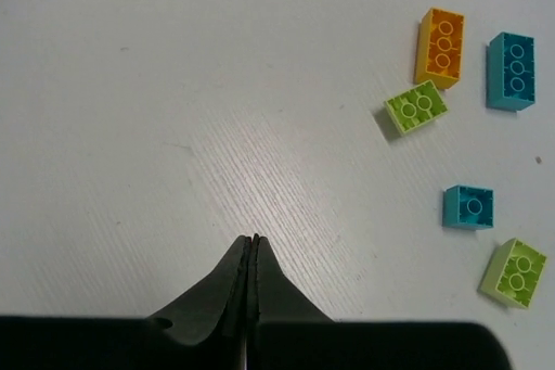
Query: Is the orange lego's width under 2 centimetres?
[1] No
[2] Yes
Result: [1]
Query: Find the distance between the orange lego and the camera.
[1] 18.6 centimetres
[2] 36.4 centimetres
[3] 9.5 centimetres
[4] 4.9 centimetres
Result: [2]
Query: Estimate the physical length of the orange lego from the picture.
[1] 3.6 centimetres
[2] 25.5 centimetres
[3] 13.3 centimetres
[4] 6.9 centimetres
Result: [4]
